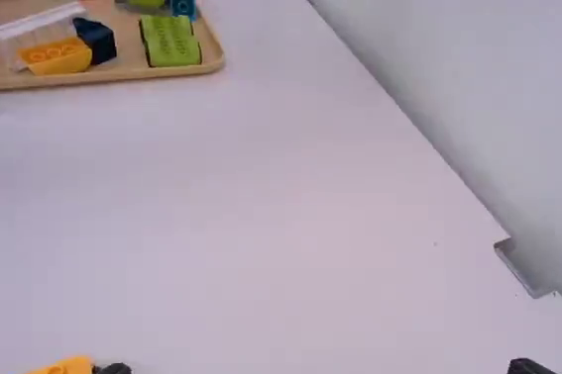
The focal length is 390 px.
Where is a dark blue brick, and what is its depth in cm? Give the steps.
Location: (96, 41)
Edges: (84, 42), (111, 30)
Apparent span = √((111 - 84)² + (42 - 30)²) = 30 px
Real span ≈ 3.3 cm
Distance = focal length · real span / apparent span = 390 · 3.3 / 30 = 42.9 cm
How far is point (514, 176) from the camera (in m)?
0.409
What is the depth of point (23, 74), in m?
0.397
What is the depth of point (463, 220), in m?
0.405
